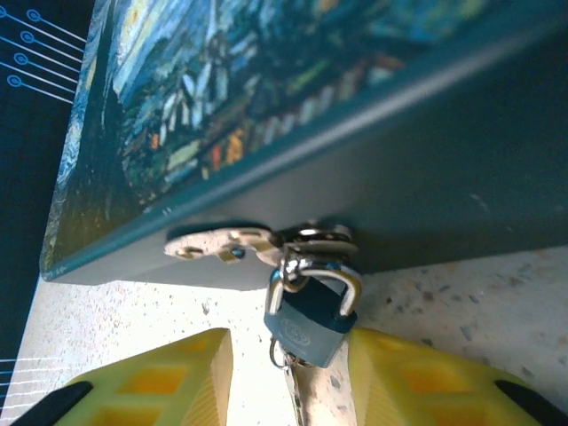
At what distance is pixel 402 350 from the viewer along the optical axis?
76 mm

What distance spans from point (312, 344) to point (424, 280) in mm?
35

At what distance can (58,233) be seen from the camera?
9.8cm

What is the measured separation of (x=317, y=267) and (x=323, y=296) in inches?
0.80

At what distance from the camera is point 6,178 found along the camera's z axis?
1.739 feet

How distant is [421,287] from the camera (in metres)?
0.10

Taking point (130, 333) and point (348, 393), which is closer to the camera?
point (348, 393)

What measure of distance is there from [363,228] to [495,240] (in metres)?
0.03

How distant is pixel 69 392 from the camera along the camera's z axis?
0.06 metres

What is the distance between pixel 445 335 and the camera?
8.8 centimetres

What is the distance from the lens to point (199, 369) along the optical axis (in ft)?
0.23

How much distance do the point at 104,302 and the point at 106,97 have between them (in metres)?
0.23

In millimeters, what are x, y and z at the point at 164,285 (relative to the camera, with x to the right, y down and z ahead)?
(-72, 41, 207)

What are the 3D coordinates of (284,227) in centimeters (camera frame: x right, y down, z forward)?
(0.0, 0.2, 6.3)

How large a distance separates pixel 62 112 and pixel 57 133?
37 mm

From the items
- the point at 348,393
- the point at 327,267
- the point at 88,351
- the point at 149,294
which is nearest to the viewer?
the point at 327,267

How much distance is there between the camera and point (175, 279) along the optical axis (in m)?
0.11

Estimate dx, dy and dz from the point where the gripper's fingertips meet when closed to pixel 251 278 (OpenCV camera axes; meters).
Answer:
(-0.012, -0.014, 0.021)

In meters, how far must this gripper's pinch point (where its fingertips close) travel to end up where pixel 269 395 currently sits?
0.05

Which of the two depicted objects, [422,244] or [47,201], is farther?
[47,201]

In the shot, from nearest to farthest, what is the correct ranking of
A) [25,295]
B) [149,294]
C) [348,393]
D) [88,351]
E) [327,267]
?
[327,267] < [348,393] < [149,294] < [88,351] < [25,295]

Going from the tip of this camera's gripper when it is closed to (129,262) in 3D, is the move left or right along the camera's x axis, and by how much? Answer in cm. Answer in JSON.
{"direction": "left", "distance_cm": 3.7}

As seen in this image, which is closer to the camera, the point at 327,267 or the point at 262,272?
the point at 327,267

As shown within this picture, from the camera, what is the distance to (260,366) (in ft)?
0.44

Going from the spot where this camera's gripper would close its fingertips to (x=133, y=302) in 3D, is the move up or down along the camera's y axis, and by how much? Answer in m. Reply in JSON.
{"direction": "down", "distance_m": 0.024}

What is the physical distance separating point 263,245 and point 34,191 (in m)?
0.63

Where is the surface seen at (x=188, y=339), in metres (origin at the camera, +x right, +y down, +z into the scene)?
(-0.023, 0.030, 0.084)
